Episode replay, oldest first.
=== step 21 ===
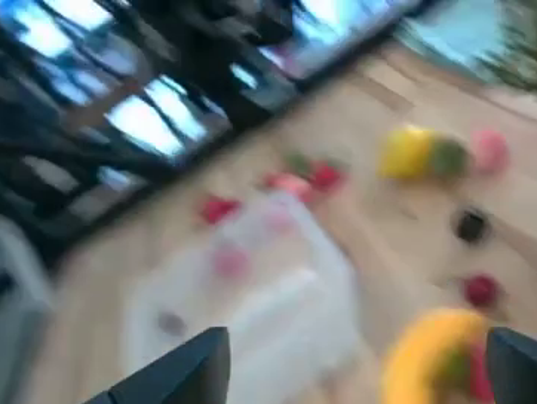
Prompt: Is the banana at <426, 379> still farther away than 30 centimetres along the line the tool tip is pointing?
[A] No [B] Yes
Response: A

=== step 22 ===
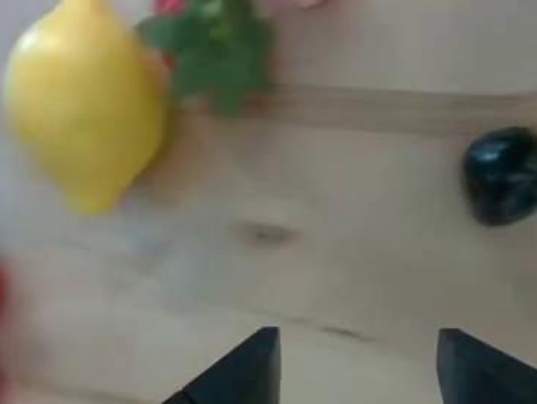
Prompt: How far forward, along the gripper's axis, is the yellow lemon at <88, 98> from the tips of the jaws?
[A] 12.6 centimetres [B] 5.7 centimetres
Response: B

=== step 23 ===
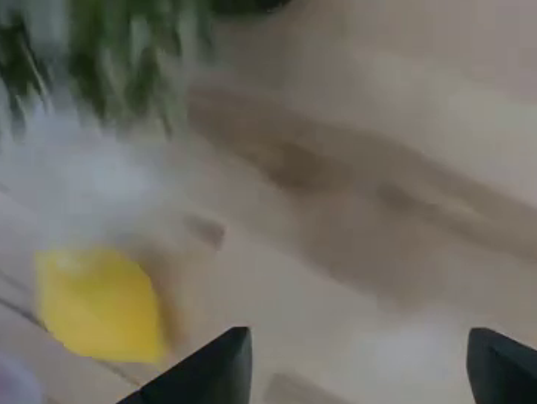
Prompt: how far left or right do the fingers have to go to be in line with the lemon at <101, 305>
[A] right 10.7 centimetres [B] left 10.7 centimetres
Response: B

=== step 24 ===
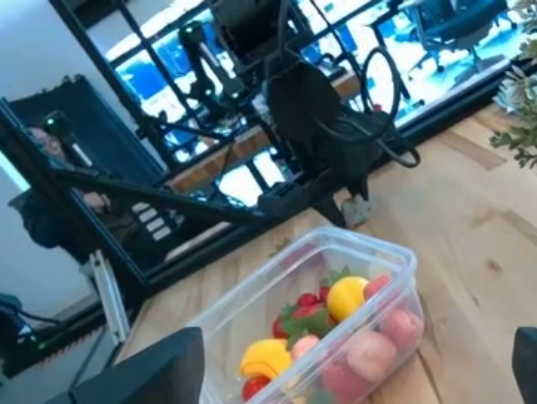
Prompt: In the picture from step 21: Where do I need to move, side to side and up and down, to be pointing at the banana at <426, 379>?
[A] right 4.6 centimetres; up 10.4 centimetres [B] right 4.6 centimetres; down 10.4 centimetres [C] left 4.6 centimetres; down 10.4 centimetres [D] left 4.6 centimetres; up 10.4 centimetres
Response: B

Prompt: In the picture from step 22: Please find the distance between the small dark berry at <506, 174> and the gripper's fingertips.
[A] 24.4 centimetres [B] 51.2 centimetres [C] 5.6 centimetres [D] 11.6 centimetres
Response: C

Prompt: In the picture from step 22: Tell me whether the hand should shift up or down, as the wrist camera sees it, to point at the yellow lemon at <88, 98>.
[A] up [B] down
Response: A

